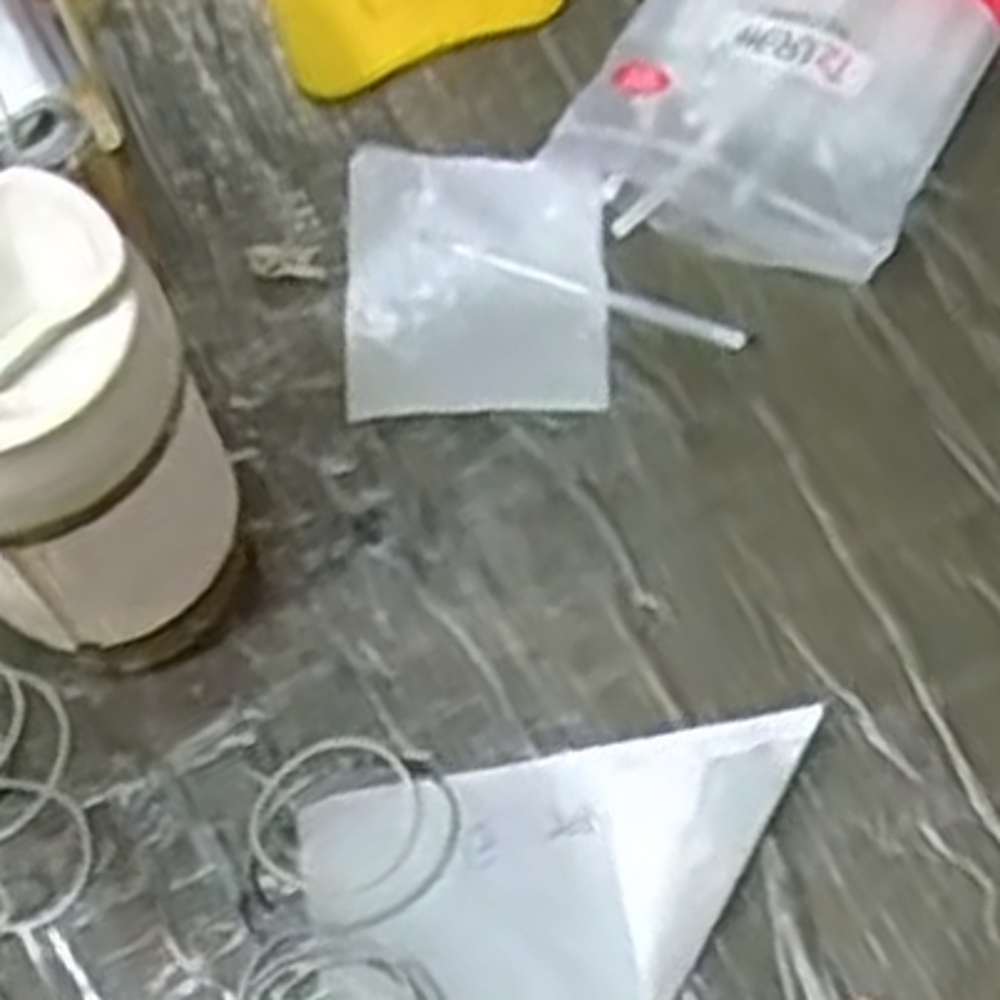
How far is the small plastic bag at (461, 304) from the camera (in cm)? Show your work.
Edge pixels: (477, 156), (477, 412)
Real size: about 8.3 cm
Apparent size = 412 - 156 = 256 px
Focal length: about 1810 px
Depth = focal length * real size / apparent size = 1810 * 8.3 / 256 = 58.7 cm
